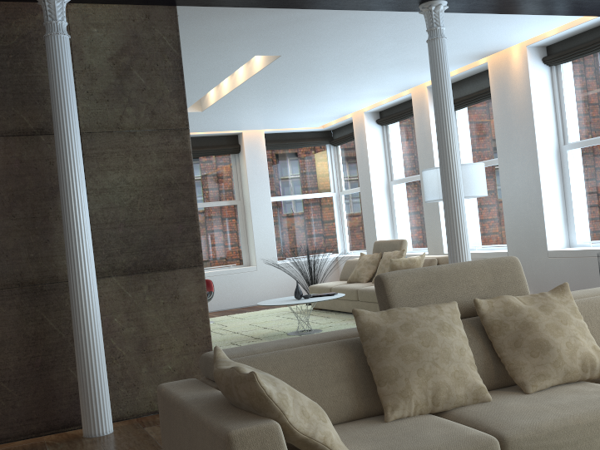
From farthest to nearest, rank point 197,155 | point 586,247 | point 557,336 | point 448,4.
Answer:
1. point 197,155
2. point 586,247
3. point 448,4
4. point 557,336

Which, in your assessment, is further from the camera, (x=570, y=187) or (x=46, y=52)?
(x=570, y=187)

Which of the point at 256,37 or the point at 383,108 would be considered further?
the point at 383,108

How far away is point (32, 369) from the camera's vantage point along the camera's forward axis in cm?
487

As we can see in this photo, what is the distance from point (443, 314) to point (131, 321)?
2667mm

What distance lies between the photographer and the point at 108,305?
509 cm

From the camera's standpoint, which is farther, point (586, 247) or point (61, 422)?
point (586, 247)

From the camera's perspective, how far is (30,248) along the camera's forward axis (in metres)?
4.91

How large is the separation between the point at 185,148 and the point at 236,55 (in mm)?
2331

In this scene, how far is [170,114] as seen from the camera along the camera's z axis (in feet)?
17.5

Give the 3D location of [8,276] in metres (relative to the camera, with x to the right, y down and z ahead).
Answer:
(-1.92, 0.34, 4.84)

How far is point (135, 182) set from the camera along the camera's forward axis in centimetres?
520

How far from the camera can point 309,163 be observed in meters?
13.6

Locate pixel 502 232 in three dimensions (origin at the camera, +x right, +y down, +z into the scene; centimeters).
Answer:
(262, 10, 957)

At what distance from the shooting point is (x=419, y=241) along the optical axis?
37.4 ft

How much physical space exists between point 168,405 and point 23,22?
321 cm

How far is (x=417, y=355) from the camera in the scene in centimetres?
298

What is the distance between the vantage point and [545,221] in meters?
8.36

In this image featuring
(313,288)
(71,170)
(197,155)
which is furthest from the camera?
(197,155)

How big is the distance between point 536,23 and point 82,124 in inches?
184

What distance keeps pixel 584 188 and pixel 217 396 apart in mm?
6552

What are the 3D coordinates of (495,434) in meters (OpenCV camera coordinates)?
(0.71, 0.76, 2.66)

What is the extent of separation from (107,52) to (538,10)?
3.75 metres
